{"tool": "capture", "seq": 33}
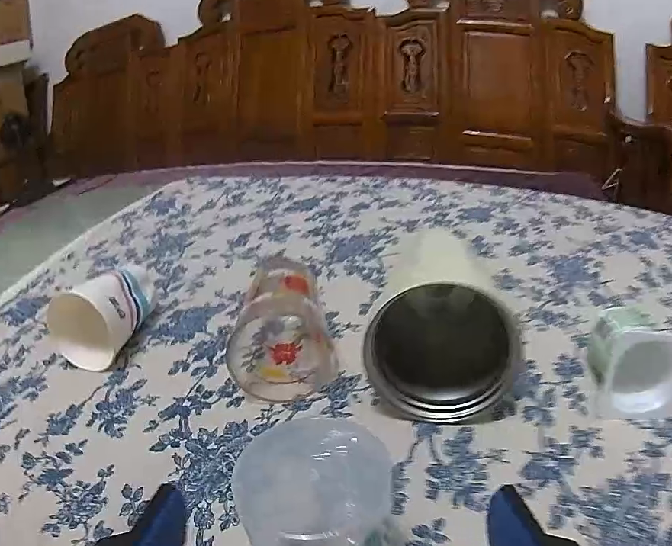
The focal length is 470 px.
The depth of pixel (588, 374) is 0.30 m.
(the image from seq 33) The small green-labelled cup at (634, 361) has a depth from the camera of 0.25 m.
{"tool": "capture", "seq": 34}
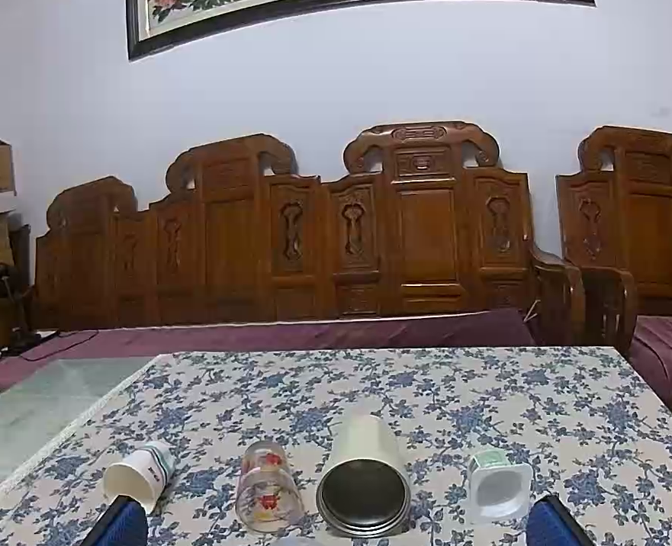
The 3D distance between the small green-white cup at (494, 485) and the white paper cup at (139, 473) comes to 0.38 m.
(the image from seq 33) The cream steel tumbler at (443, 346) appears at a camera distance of 0.29 m.
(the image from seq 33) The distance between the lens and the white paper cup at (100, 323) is 0.32 m.
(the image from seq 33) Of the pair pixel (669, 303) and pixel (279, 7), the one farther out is pixel (279, 7).
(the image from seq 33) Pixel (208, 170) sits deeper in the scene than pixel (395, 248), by 0.95 m.
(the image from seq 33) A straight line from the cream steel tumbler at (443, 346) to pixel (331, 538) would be 0.18 m long.
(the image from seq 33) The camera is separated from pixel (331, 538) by 0.13 m.
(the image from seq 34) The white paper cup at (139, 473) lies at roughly 0.45 m from the camera.
